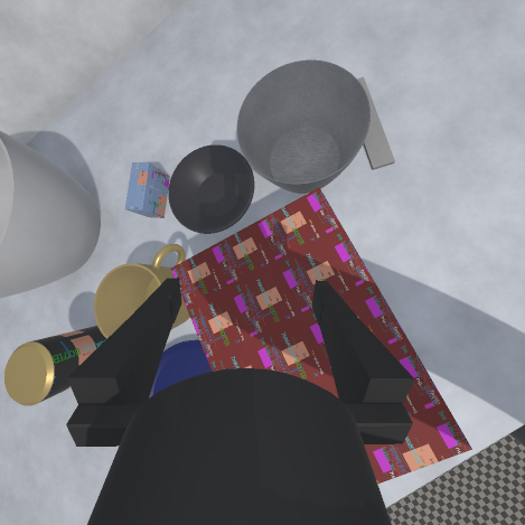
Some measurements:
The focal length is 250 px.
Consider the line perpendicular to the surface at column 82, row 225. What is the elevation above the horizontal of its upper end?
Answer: 17 deg
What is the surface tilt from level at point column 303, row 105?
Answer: 77 deg
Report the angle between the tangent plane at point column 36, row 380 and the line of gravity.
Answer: 90 deg
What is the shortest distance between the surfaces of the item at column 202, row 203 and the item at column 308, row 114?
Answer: 0.5 inches
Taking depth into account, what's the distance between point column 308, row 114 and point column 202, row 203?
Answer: 7.7 inches
